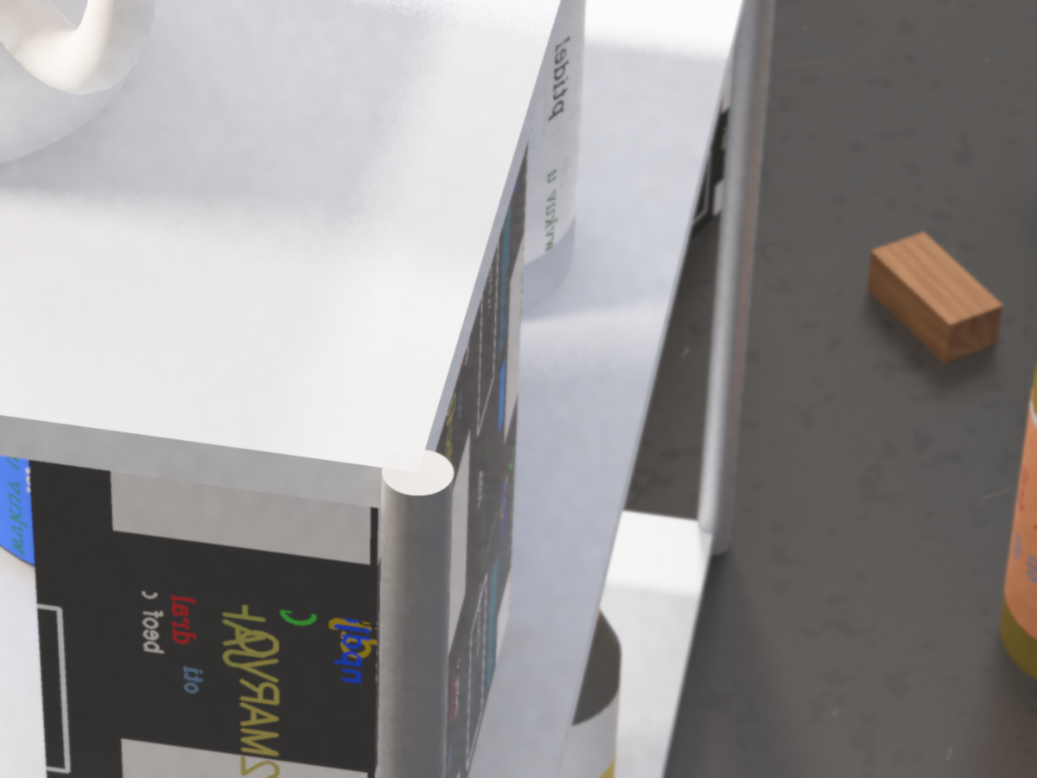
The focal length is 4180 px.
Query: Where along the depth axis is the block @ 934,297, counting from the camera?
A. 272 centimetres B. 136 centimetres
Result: B
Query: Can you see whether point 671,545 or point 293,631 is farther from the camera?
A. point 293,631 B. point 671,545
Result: B
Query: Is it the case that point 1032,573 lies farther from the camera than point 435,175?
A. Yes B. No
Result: A
